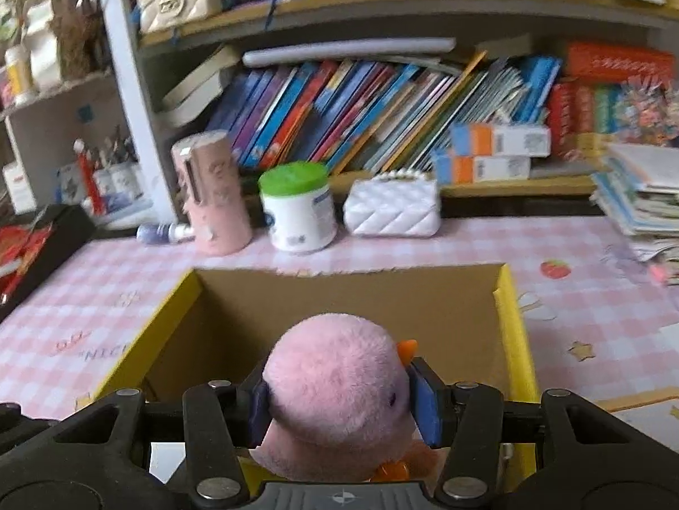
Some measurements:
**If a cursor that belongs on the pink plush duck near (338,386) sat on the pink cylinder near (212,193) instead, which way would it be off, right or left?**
Left.

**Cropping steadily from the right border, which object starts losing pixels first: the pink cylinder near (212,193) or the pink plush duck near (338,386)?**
The pink plush duck.

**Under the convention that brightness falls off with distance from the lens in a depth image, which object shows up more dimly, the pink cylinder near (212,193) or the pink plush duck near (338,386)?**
The pink cylinder.

